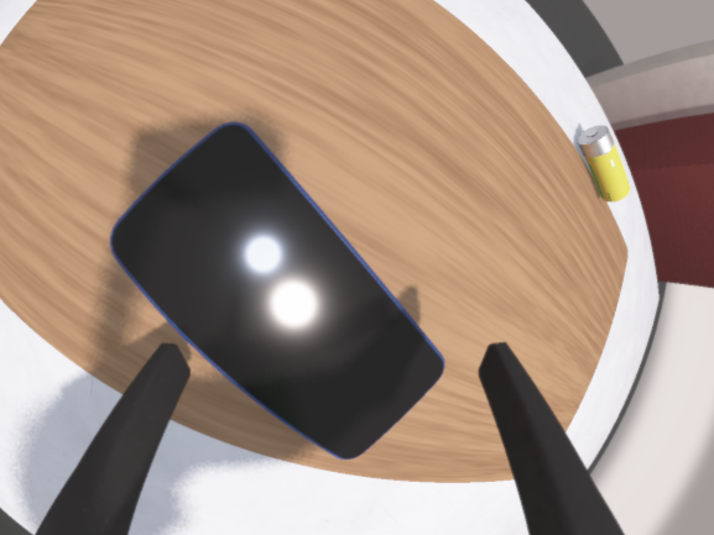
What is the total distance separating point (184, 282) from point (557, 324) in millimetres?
233

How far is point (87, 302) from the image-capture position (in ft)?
0.267

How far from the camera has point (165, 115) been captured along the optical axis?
8.7cm

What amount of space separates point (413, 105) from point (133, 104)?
0.429 feet

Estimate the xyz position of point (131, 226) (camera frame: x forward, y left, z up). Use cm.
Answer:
(8.1, 8.2, 1.5)

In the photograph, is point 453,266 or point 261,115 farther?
point 453,266

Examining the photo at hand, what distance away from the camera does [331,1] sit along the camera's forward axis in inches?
4.12

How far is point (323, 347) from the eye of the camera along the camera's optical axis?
0.358 feet

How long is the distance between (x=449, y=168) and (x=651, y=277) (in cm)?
47.6

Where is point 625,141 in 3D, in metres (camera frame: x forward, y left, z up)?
(0.749, -1.146, 0.536)

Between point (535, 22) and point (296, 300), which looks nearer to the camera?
point (296, 300)

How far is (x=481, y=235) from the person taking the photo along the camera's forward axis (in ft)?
0.466

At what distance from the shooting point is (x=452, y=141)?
0.132m

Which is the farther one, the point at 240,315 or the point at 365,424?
the point at 365,424

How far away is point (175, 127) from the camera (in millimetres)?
90

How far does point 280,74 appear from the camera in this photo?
0.102 metres

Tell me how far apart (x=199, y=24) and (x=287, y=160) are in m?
0.088
